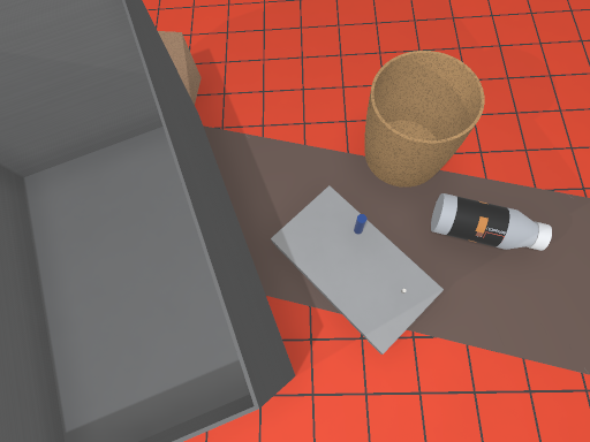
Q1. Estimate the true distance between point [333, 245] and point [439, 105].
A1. about 21.3 centimeters

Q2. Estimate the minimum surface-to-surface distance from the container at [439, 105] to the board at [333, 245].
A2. about 5.4 centimeters

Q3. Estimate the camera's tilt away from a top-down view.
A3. about 20°

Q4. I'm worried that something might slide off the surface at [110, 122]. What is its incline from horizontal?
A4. about 90°

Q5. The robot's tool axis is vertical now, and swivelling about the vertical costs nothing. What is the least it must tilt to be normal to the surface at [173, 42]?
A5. about 55°

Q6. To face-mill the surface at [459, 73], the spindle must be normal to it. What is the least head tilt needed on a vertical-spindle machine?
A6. about 89°

